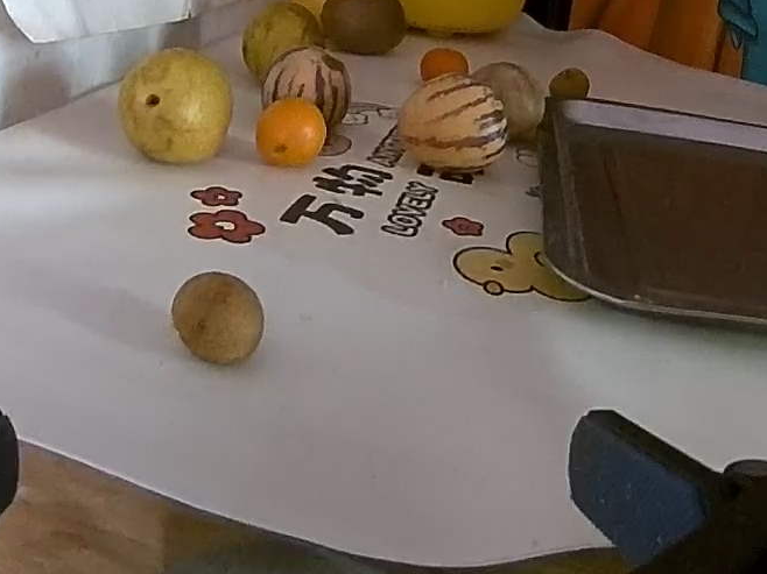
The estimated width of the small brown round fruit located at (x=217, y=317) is twenty-seven millimetres.
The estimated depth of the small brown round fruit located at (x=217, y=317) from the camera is two hundred forty-six millimetres.
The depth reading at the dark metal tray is four hundred fifteen millimetres.
